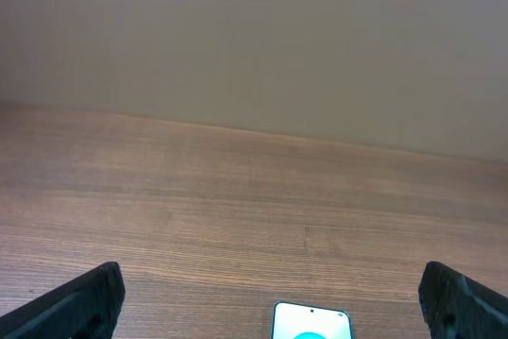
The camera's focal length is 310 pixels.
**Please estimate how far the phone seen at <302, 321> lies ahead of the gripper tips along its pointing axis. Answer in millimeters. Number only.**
109

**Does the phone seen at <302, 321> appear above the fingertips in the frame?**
no

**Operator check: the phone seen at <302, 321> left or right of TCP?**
right

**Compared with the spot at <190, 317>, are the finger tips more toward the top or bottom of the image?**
top

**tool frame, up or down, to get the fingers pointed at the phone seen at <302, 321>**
down

